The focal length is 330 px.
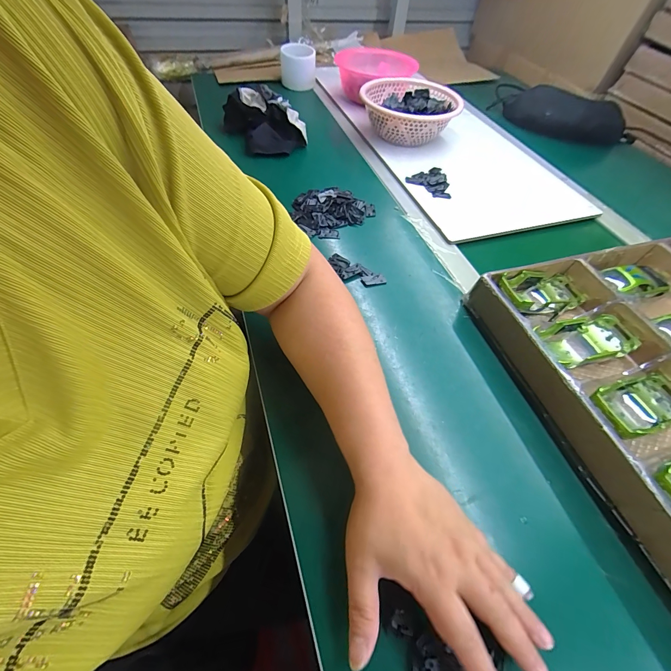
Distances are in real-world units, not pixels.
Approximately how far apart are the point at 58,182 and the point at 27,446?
0.431ft

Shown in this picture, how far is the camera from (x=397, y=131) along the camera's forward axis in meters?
0.64

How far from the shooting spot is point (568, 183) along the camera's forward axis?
0.65 m

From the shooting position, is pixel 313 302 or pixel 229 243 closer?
pixel 229 243

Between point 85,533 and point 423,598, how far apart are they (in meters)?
0.22

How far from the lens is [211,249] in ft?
0.77

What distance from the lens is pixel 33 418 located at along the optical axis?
0.17m

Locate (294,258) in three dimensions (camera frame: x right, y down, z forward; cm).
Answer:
(-3.5, -6.6, 28.3)

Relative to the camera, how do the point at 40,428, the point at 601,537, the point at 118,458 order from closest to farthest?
the point at 40,428 < the point at 118,458 < the point at 601,537

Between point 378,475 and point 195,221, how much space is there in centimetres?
23.1

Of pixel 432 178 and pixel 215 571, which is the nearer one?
pixel 215 571

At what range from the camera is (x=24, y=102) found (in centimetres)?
14.3

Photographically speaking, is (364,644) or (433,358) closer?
(364,644)

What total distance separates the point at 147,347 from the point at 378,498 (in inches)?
7.96

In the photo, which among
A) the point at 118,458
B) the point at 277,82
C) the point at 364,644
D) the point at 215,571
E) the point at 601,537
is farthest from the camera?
the point at 277,82

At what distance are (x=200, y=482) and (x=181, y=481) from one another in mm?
14

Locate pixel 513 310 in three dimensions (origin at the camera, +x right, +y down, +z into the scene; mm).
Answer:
(206, -29, 378)

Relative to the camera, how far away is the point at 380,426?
0.901ft

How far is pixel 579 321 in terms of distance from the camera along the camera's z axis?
392 mm

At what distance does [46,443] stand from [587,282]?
1.874 ft

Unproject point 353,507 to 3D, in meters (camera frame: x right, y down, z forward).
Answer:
(0.015, 0.140, 0.265)

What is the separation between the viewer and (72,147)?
0.513 feet

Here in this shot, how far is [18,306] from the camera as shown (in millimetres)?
151
